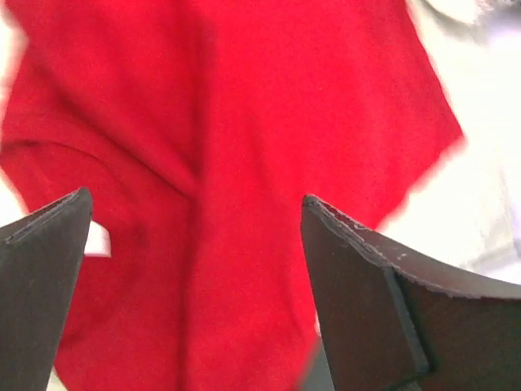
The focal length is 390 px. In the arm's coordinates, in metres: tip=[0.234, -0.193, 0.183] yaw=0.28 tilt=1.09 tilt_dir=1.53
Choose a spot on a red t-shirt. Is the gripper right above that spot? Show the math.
Red t-shirt: at (221, 68)
Where the gripper would land: (87, 200)
Offset right in the image ≈ 0.116 m
Offset up in the image ≈ 0.124 m
Image right, in the arm's axes = (cos(yaw), sin(yaw)) = (cos(0.28), sin(0.28)) = (0.961, 0.276)
Image up, in the arm's axes = (-sin(yaw), cos(yaw)) = (-0.276, 0.961)
Move = offset right × image right + offset up × image up = 0.116 × (0.961, 0.276) + 0.124 × (-0.276, 0.961) = (0.077, 0.151) m
Target = tip + move = (0.234, -0.193) + (0.077, 0.151) = (0.311, -0.042) m
Length of the move = √(0.077² + 0.151²) = 0.169 m
Lined up (within 0.02 m)? 0.169 ≥ 0.02, so no
